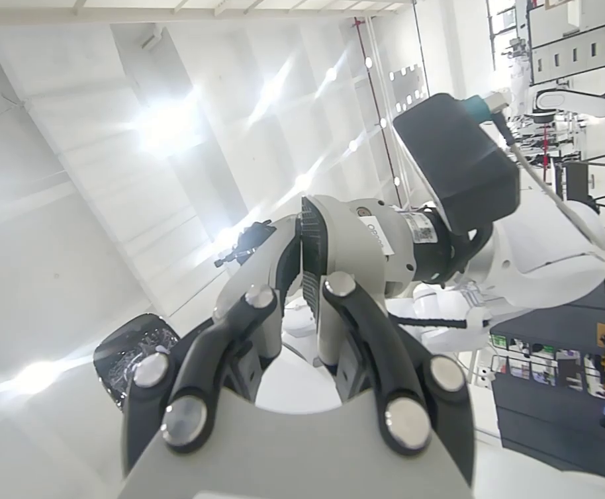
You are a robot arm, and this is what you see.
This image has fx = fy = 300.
Tell which is farther away: the spot at pixel column 88, row 439 or the spot at pixel column 592, row 53. Answer in a sentence. -> My answer is the spot at pixel column 88, row 439.
How far do you reckon the spot at pixel column 2, row 357 is from the spot at pixel column 451, row 252, in meters? Roughly is fine. Answer in a sentence. -> That's roughly 5.8 metres.
From this vantage point, how far off is the spot at pixel column 451, row 252, in meters? Roughly is fine. Tell me briefly. -> Roughly 0.2 metres.
Which is farther out, the spot at pixel column 565, row 440 or the spot at pixel column 496, row 298? Tell me briefly. -> The spot at pixel column 565, row 440.
Tell me how far into the scene the spot at pixel column 2, row 357 sits, measured from the camera. Use meters. Roughly is fine. Answer in a sentence. -> It's about 4.1 metres away.
